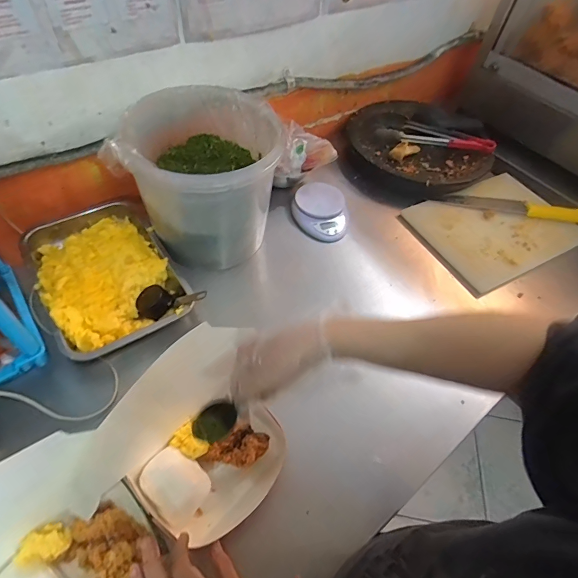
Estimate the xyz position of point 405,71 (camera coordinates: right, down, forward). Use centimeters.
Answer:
(31.5, -59.2, 104.3)

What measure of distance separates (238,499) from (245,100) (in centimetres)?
64.1

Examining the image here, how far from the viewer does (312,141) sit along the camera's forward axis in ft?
2.718

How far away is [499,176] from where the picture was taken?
913 mm

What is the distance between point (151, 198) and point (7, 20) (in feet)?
0.933

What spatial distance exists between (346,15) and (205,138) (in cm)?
40.1

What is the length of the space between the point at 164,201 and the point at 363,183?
19.70 inches

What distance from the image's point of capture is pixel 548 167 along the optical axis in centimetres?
94.2

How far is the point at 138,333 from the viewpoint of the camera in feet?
2.012

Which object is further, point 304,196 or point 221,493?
point 304,196

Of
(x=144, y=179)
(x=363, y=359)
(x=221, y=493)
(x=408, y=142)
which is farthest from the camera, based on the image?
(x=408, y=142)

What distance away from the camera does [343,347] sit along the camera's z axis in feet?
1.320

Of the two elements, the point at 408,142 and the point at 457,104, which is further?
the point at 457,104

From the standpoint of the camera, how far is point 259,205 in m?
0.731

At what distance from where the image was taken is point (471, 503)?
1301 millimetres

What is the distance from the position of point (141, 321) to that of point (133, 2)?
0.491 m

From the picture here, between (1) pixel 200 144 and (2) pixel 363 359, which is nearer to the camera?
(2) pixel 363 359

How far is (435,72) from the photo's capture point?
3.811 ft

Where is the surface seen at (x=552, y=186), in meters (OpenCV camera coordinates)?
(0.648, -0.253, 0.944)

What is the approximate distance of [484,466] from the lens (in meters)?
1.314

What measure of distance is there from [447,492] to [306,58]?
1.401 metres

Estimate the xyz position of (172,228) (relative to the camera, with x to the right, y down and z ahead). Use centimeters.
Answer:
(-19.8, -10.3, 65.4)

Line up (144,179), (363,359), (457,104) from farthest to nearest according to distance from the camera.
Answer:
(457,104), (144,179), (363,359)
